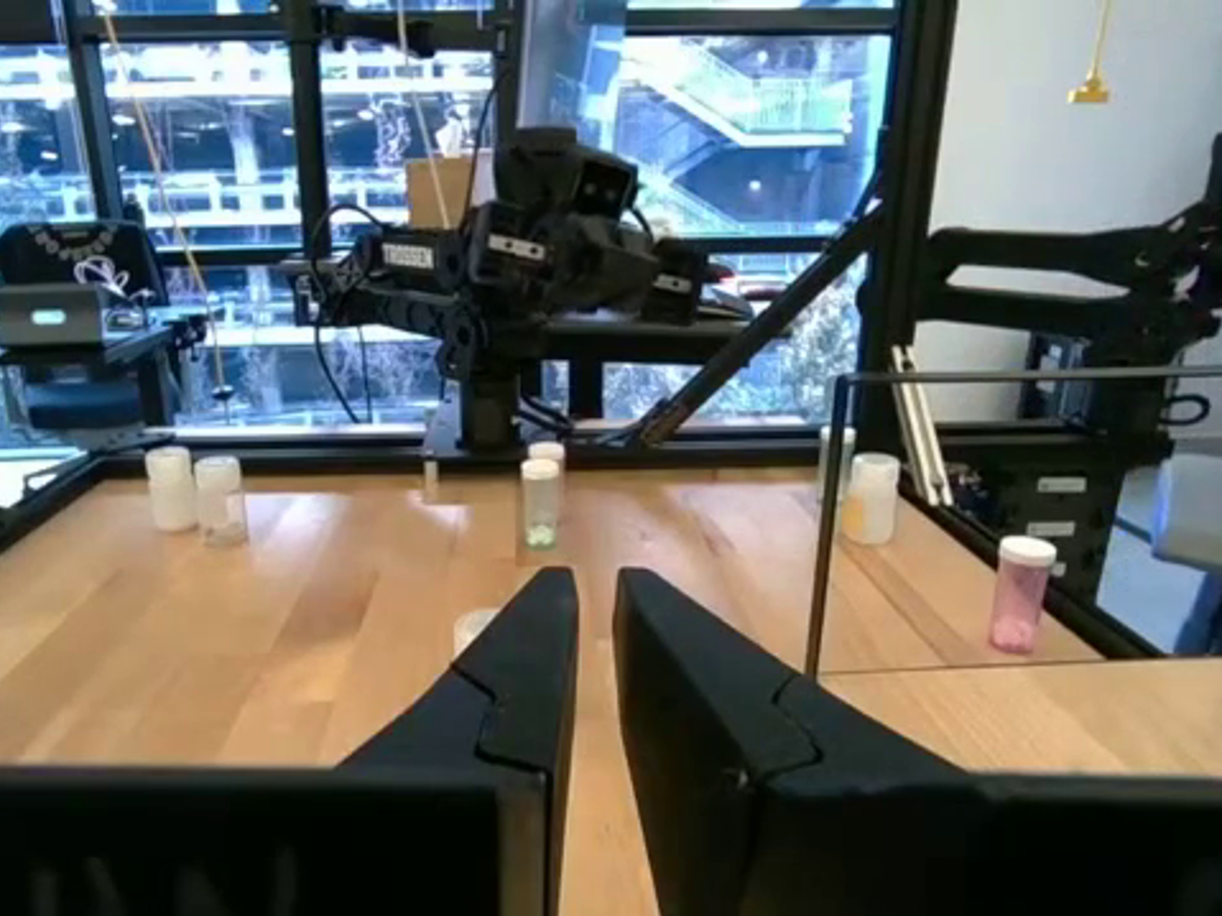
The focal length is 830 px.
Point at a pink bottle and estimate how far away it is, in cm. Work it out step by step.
Position in the image: (1029, 552)
Endpoints: (1004, 648), (1030, 539)
Size in pixels = √((1030 − 1004)² + (648 − 539)²) = 112 px
Real size ≈ 6.6 cm
Depth = focal length × real size ÷ size in pixels = 830 × 6.6 ÷ 112 = 48.9 cm
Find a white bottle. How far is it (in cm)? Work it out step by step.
Position in the image: (876, 468)
Endpoints: (865, 541), (877, 455)
Size in pixels = √((877 − 865)² + (541 − 455)²) = 87 px
Real size ≈ 6.5 cm
Depth = focal length × real size ÷ size in pixels = 830 × 6.5 ÷ 87 = 62.0 cm
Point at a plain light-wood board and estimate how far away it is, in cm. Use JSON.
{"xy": [161, 649], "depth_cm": 48.7}
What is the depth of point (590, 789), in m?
0.367
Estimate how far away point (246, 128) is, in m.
2.898
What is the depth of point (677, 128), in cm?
285.4
